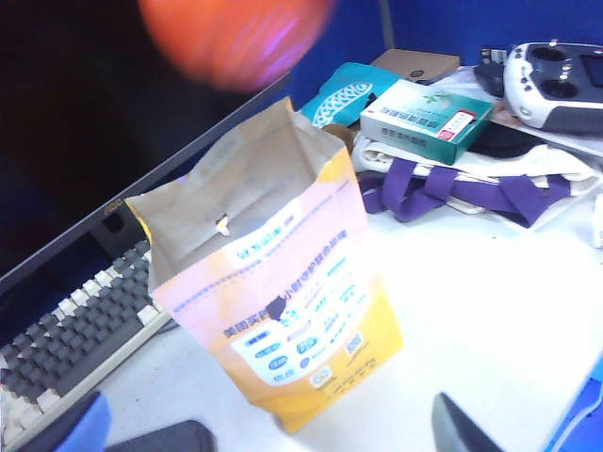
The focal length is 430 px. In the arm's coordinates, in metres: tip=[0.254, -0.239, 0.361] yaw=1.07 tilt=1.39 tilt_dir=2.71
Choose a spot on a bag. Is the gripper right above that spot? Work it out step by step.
Bag: pixel (262, 270)
Spot straight below the gripper: below the image
Gap right in the image ≈ -0.056 m
Gap up in the image ≈ 0.139 m
Image right, in the arm's axes = (cos(yaw), sin(yaw)) = (cos(1.07), sin(1.07)) = (0.480, 0.877)
Image up, in the arm's axes = (-sin(yaw), cos(yaw)) = (-0.877, 0.480)
Move = gap right × image right + gap up × image up = -0.056 × (0.480, 0.877) + 0.139 × (-0.877, 0.480) = (-0.149, 0.018) m
Goal = tip + move = (0.254, -0.239) + (-0.149, 0.018) = (0.105, -0.221) m
Distance to move = √((-0.149)² + 0.018²) = 0.150 m
Lined up (within 0.02 m)? 0.150 ≥ 0.02, so no
